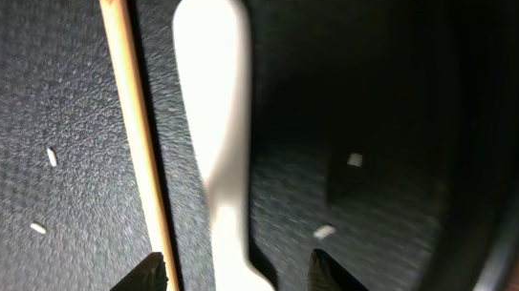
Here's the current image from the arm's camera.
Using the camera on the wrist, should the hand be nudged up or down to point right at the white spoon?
up
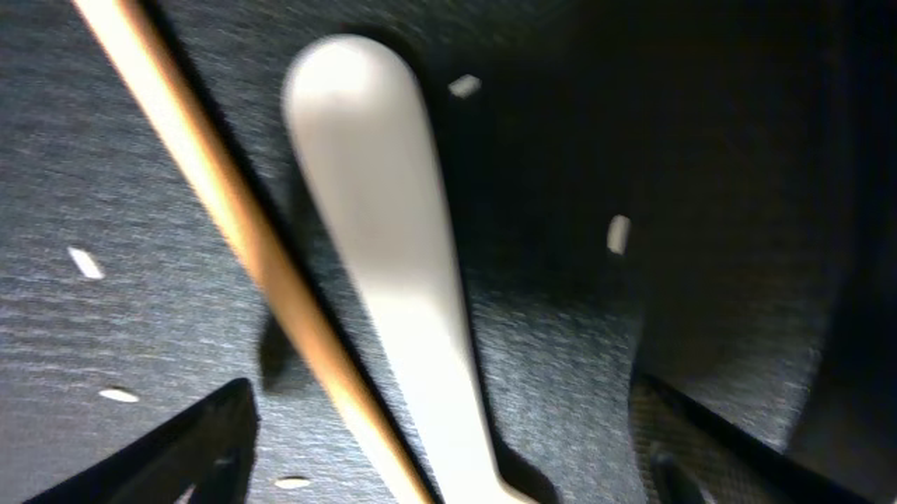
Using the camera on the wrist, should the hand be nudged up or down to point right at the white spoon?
up
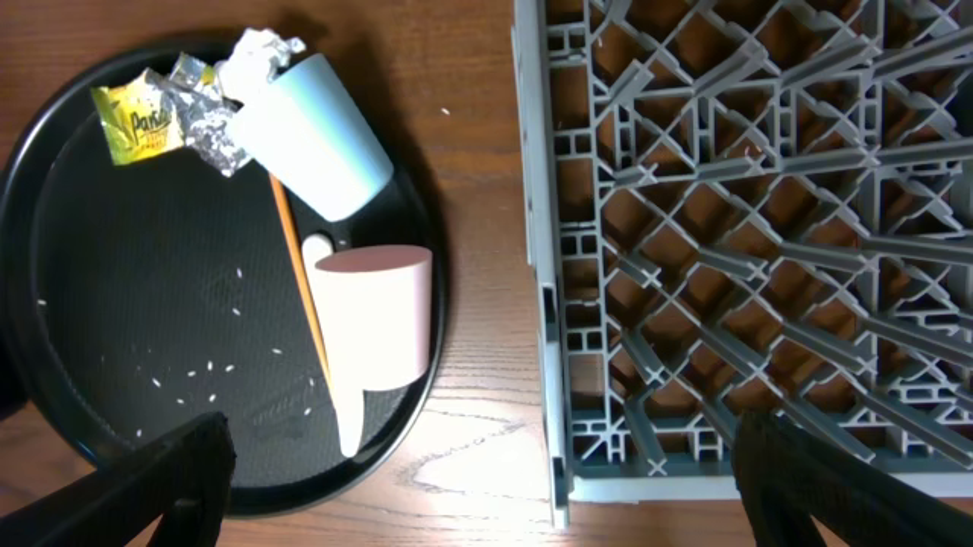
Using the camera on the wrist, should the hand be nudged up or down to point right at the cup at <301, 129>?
up
